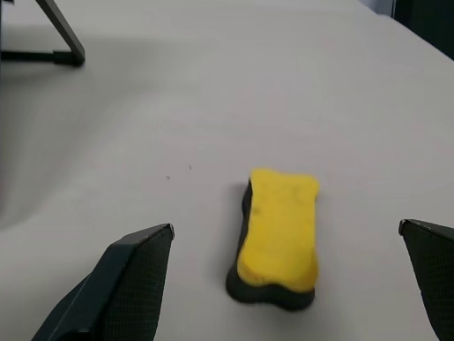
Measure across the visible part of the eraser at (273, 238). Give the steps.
Physical span ≈ 3.2 cm
Endpoints: (240, 233), (314, 245)
Span in the image = √((314 − 240)² + (245 − 233)²) = 75 px
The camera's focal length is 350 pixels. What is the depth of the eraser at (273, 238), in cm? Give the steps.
Distance = focal length × physical span / span in the image = 350 × 3.2 / 75 = 14.9 cm
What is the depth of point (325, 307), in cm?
14.1
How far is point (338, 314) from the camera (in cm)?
13.9
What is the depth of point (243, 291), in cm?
13.5
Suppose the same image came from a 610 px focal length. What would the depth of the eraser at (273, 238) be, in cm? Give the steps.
Distance = focal length × physical span / span in the image = 610 × 3.2 / 75 = 26.0 cm
